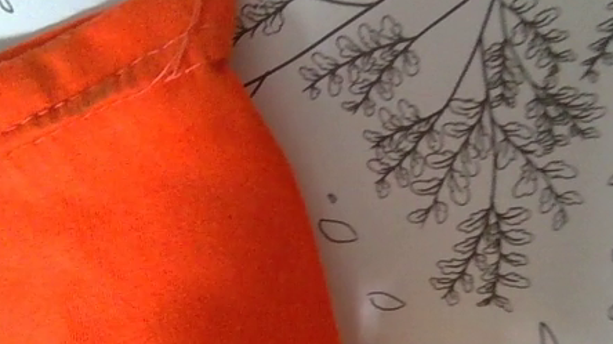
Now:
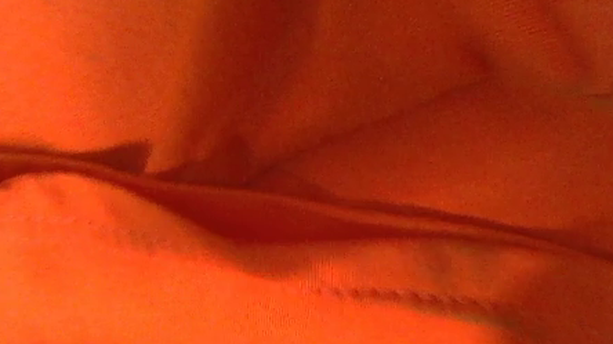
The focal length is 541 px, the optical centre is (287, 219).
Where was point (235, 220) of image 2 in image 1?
out of view
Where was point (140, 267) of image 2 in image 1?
out of view
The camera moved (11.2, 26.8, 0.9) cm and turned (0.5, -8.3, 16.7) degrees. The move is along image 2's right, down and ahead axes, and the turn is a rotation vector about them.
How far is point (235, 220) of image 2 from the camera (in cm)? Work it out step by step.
Same point in image 1: out of view, so can't triangulate
Estimated depth: about 13.0 cm
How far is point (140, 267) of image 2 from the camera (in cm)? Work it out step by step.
Same point in image 1: out of view, so can't triangulate
Estimated depth: about 13.2 cm
